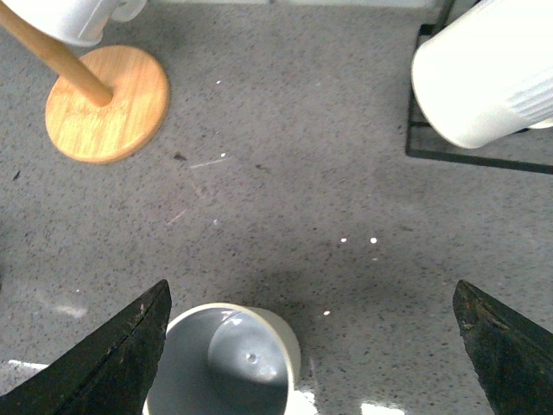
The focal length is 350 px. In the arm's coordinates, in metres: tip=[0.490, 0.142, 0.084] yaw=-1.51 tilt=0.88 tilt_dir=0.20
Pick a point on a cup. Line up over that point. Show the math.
Cup: at (75, 22)
Going straight down, the gripper lands at: (322, 318)
Gap right in the image ≈ -0.150 m
Gap up in the image ≈ 0.175 m
Image right, in the arm's axes = (cos(yaw), sin(yaw)) = (cos(-1.51), sin(-1.51)) = (0.061, -0.998)
Image up, in the arm's axes = (-sin(yaw), cos(yaw)) = (0.998, 0.061)
Move = gap right × image right + gap up × image up = -0.150 × (0.061, -0.998) + 0.175 × (0.998, 0.061) = (0.166, 0.160) m
Target = tip + move = (0.490, 0.142) + (0.166, 0.160) = (0.656, 0.302) m
Length of the move = √(0.166² + 0.160²) = 0.231 m
Lined up to begin with (within 0.02 m)? 0.231 ≥ 0.02, so no
